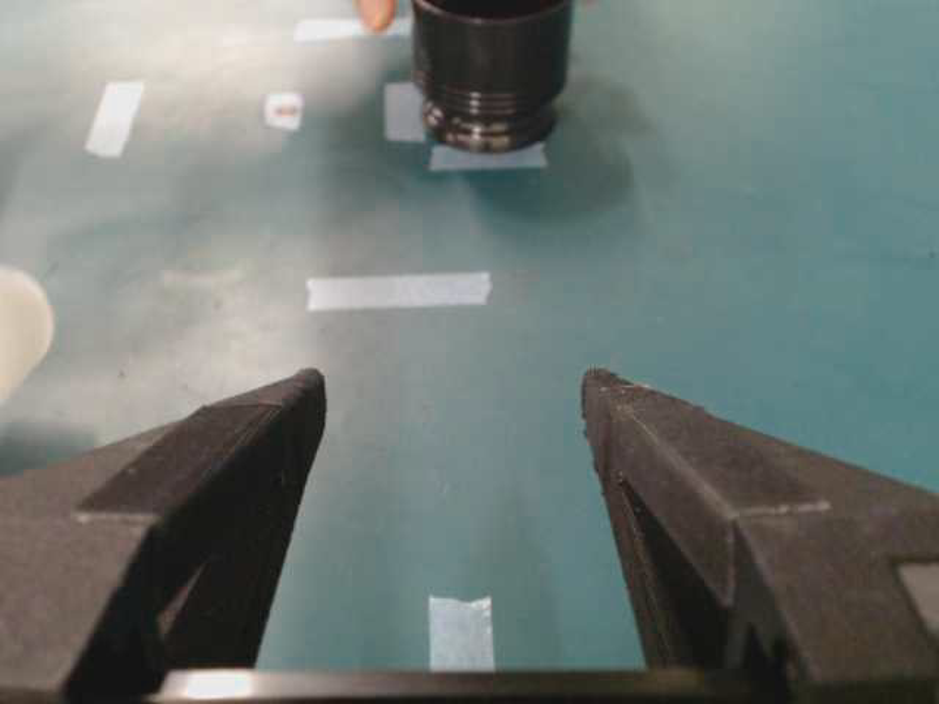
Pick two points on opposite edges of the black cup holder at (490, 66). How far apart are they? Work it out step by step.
True span: about 6.9 cm
Edges: (414, 77), (565, 77)
Apparent span = 565 - 414 = 151 px
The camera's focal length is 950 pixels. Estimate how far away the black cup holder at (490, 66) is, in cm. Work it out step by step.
Depth = focal length * true span / apparent span = 950 * 6.9 / 151 = 43.4 cm
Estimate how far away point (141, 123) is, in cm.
44.9
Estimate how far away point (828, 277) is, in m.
0.377
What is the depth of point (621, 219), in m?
0.402
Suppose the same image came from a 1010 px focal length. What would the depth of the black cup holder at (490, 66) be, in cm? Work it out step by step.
Depth = focal length * true span / apparent span = 1010 * 6.9 / 151 = 46.2 cm
